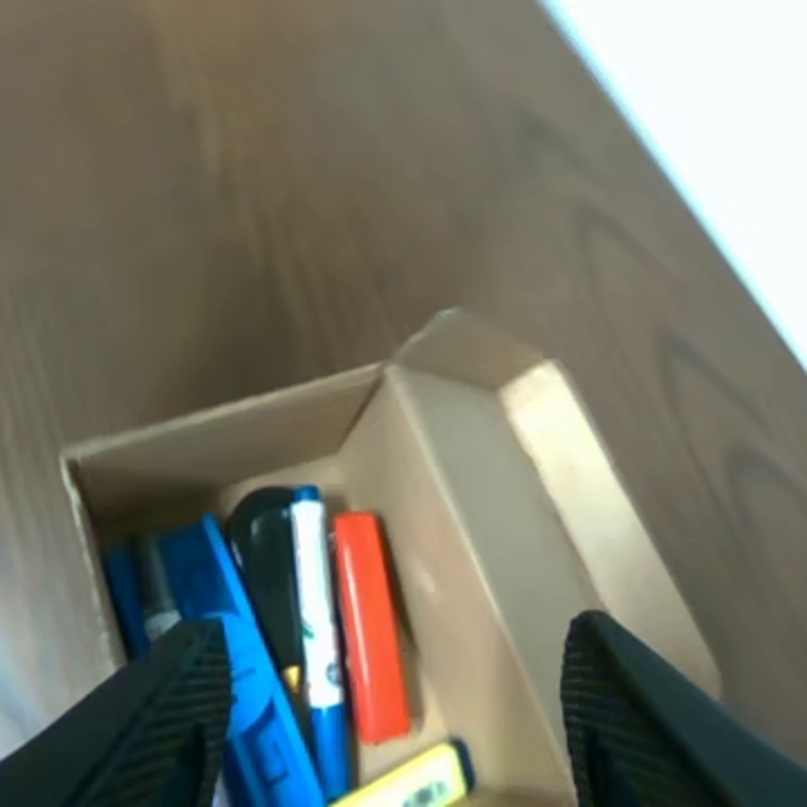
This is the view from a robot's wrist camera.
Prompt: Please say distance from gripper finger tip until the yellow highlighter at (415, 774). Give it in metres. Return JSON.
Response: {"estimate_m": 0.269}

